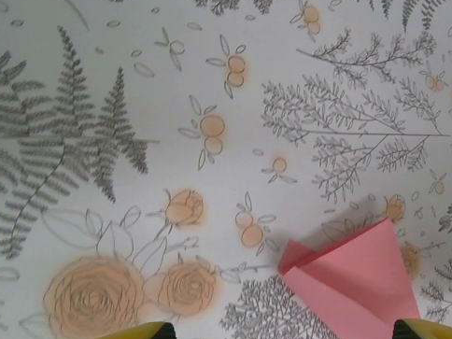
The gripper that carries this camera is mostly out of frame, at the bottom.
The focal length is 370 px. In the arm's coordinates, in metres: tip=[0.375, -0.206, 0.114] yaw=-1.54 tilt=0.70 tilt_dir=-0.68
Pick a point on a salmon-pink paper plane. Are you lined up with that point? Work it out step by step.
Salmon-pink paper plane: pixel (353, 282)
Going straight down, the gripper lands at: (187, 283)
Error right in the picture ~ 0.090 m
Error up in the picture ~ -0.005 m
Picture right, in the arm's axes = (cos(yaw), sin(yaw)) = (cos(-1.54), sin(-1.54)) = (0.031, -1.000)
Picture up, in the arm's axes = (-sin(yaw), cos(yaw)) = (1.000, 0.031)
Move = error right * picture right + error up * picture up = 0.090 * (0.031, -1.000) + (-0.005) * (1.000, 0.031) = (-0.002, -0.090) m
Target = tip + move = (0.375, -0.206) + (-0.002, -0.090) = (0.373, -0.296) m
Length of the move = sqrt((-0.002)**2 + (-0.090)**2) = 0.090 m
Lined up (within 0.02 m)? 0.090 >= 0.02, so no
